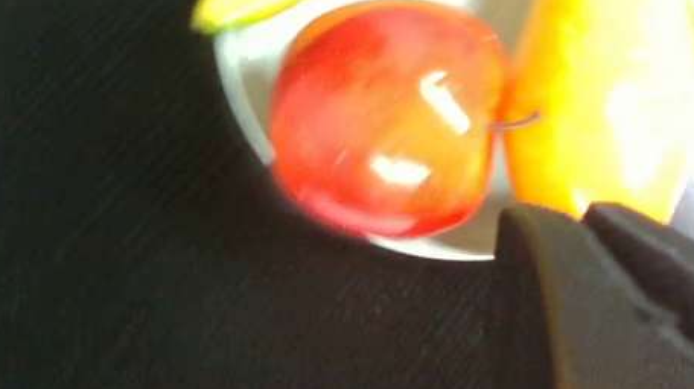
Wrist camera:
> If the camera photo were rotated 180 degrees, which side of the apple would the mango appear on: left or right?
A. left
B. right
A. left
> Would the test x < width / 2 evaluate to true for the mango?
A. no
B. yes
A. no
